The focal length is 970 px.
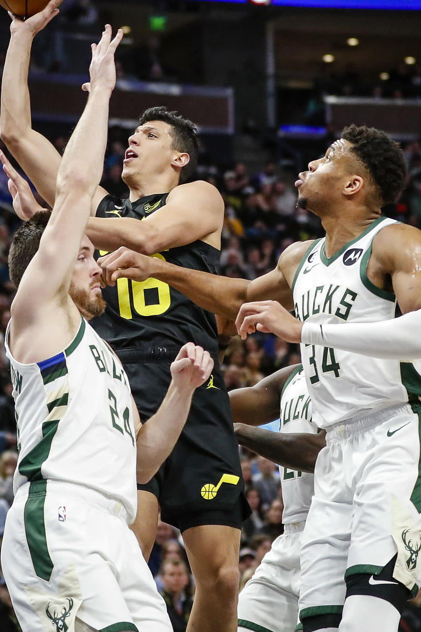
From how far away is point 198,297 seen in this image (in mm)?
4699

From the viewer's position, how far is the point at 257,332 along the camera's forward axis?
14.9 metres

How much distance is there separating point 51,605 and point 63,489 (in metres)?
0.39

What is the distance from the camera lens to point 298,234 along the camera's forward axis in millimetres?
18238

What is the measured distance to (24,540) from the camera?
3378 mm

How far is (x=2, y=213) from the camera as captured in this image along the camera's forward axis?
1521 cm

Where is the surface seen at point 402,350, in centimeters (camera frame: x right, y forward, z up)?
(74, 377, -13)

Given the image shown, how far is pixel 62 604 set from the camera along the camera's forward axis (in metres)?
3.26

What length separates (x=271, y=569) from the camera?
15.6ft

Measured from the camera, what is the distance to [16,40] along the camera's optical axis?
4.26 m

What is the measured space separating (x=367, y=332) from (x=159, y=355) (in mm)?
1270

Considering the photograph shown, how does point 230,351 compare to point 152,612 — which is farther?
point 230,351

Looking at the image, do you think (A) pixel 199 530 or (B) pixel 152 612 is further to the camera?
(A) pixel 199 530

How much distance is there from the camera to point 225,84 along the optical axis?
2505cm

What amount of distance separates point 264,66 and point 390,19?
3.85 m

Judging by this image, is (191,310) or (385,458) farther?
(191,310)

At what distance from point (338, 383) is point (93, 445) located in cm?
114

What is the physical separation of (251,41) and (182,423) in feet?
74.4

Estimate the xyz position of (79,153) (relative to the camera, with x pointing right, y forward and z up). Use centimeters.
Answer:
(-49, 368, 61)

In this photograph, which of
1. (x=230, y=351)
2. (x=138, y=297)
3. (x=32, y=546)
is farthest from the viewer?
(x=230, y=351)

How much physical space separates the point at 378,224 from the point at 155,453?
1.38 metres

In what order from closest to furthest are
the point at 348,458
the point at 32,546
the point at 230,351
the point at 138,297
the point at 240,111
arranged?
the point at 32,546 → the point at 348,458 → the point at 138,297 → the point at 230,351 → the point at 240,111

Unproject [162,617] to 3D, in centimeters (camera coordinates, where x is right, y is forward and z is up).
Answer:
(-17, 355, -109)
